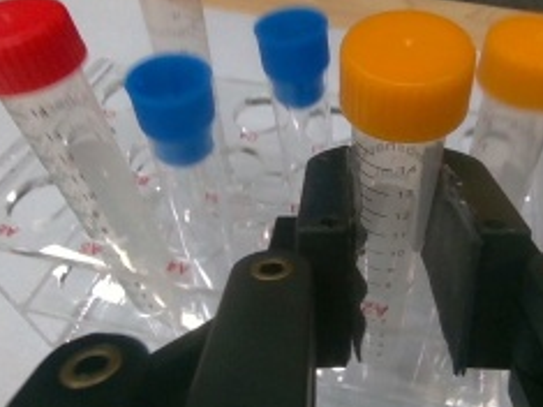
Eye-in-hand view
**Range to the cap @ <407, 52> (centimeters)?**
6.3 centimetres

**What width must the gripper clear to close on the cap @ <407, 52> (centimeters)?**
1.6 centimetres

